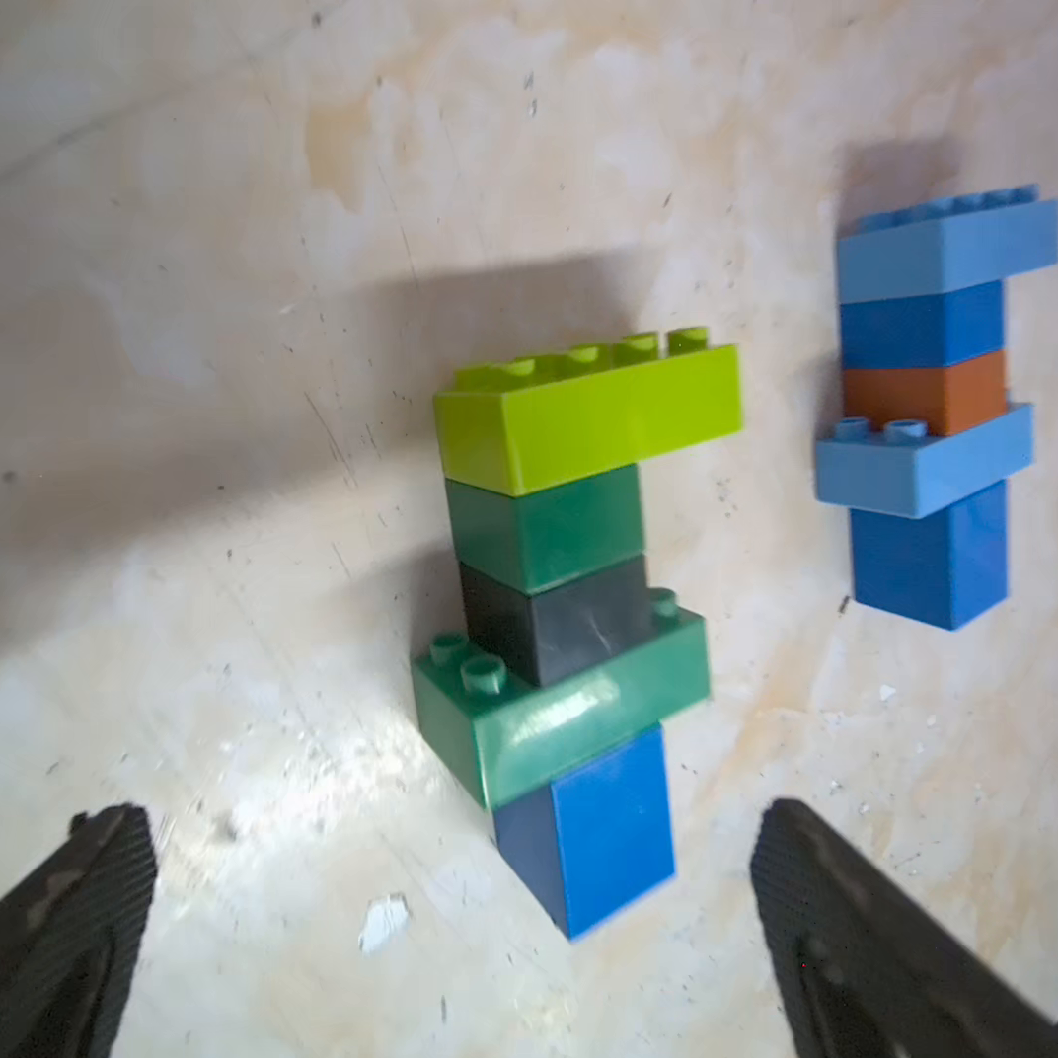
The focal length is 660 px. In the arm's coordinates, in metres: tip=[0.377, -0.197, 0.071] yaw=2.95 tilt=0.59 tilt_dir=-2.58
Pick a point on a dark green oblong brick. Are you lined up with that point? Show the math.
Dark green oblong brick: pixel (546, 536)
Where the gripper would land: (331, 695)
Error right in the picture ≈ 0.036 m
Error up in the picture ≈ 0.035 m
Picture right, in the arm's axes = (cos(yaw), sin(yaw)) = (cos(2.95), sin(2.95)) = (-0.982, 0.190)
Picture up, in the arm's axes = (-sin(yaw), cos(yaw)) = (-0.190, -0.982)
Move = error right × picture right + error up × picture up = 0.036 × (-0.982, 0.190) + 0.035 × (-0.190, -0.982) = (-0.042, -0.028) m
New position = tip + move = (0.377, -0.197) + (-0.042, -0.028) = (0.335, -0.225) m
Distance to move = √((-0.042)² + (-0.028)²) = 0.050 m
Lined up (within 0.02 m)? 0.050 ≥ 0.02, so no
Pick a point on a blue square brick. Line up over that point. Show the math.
Blue square brick: pixel (921, 331)
Where the gripper would land: (331, 695)
Error right in the picture ≈ 0.168 m
Error up in the picture ≈ 0.079 m
Picture right, in the arm's axes = (cos(yaw), sin(yaw)) = (cos(2.95), sin(2.95)) = (-0.982, 0.190)
Picture up, in the arm's axes = (-sin(yaw), cos(yaw)) = (-0.190, -0.982)
Move = error right × picture right + error up × picture up = 0.168 × (-0.982, 0.190) + 0.079 × (-0.190, -0.982) = (-0.180, -0.046) m
New position = tip + move = (0.377, -0.197) + (-0.180, -0.046) = (0.197, -0.243) m
Distance to move = √((-0.180)² + (-0.046)²) = 0.186 m
Lined up to begin with (within 0.02 m)? 0.186 ≥ 0.02, so no
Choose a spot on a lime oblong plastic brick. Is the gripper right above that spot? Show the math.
Lime oblong plastic brick: pixel (546, 421)
Where the gripper would land: (331, 695)
Error right in the picture ≈ 0.035 m
Error up in the picture ≈ 0.057 m
Picture right, in the arm's axes = (cos(yaw), sin(yaw)) = (cos(2.95), sin(2.95)) = (-0.982, 0.190)
Picture up, in the arm's axes = (-sin(yaw), cos(yaw)) = (-0.190, -0.982)
Move = error right × picture right + error up × picture up = 0.035 × (-0.982, 0.190) + 0.057 × (-0.190, -0.982) = (-0.045, -0.049) m
New position = tip + move = (0.377, -0.197) + (-0.045, -0.049) = (0.332, -0.246) m
Distance to move = √((-0.045)² + (-0.049)²) = 0.067 m
Lined up (within 0.02 m)? 0.067 ≥ 0.02, so no
